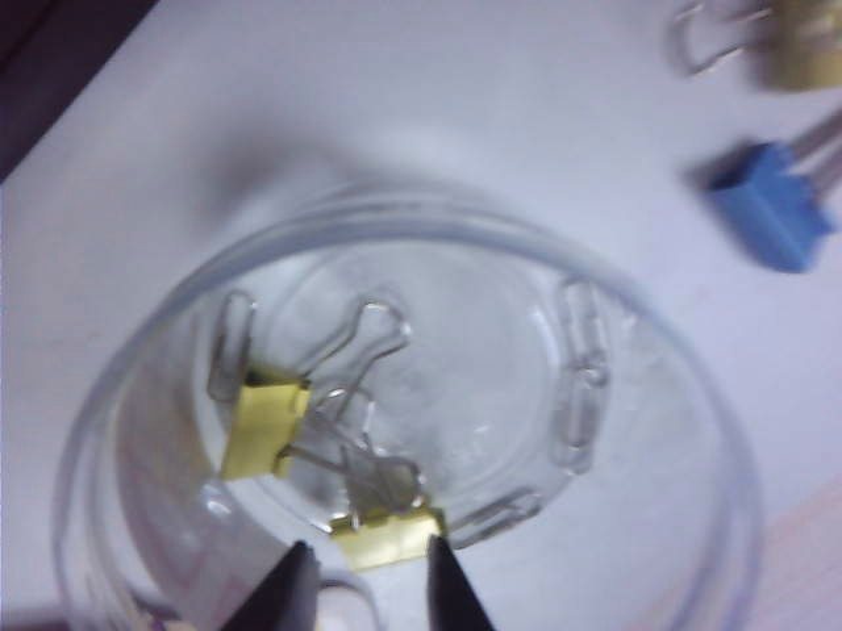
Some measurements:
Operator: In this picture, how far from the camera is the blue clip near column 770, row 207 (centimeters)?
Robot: Around 12.7 cm.
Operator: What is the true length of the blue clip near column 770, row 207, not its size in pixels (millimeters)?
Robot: Estimated 27 mm.
